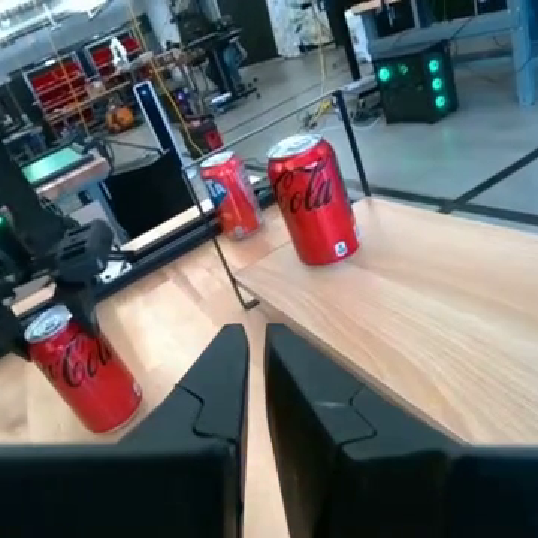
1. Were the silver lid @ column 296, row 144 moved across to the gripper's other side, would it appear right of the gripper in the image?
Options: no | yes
no
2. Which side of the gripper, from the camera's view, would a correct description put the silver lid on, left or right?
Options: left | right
right
